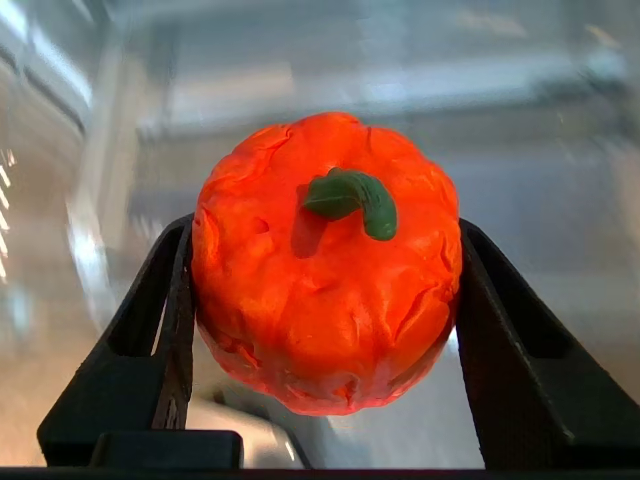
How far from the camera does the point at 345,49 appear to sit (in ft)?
1.396

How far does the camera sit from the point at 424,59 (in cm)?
42.1

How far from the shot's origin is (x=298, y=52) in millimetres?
426

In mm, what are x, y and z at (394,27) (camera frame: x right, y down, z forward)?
(71, -207, 421)

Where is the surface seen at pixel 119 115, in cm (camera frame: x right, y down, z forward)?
(-21.5, -13.3, 44.3)

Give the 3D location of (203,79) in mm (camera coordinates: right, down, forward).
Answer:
(-120, -165, 432)

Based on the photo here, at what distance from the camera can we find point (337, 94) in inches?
17.01

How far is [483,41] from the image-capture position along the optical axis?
1.363ft

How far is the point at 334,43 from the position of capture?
425mm

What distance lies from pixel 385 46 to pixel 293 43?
0.089 meters

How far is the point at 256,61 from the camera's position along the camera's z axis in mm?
428

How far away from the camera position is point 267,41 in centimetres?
42.3

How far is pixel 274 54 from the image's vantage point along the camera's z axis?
42.6cm
